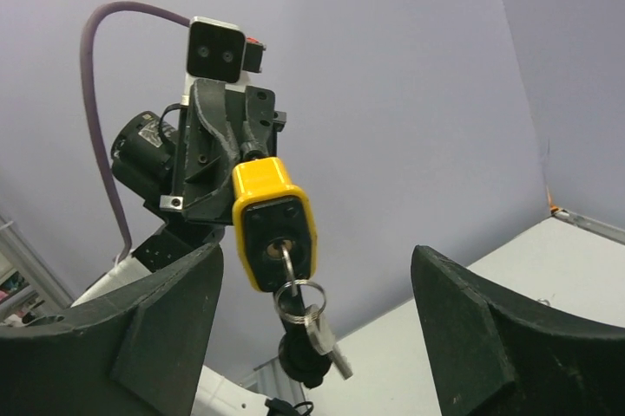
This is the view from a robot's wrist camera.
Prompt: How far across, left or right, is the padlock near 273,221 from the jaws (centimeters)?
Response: Left 1.5 cm

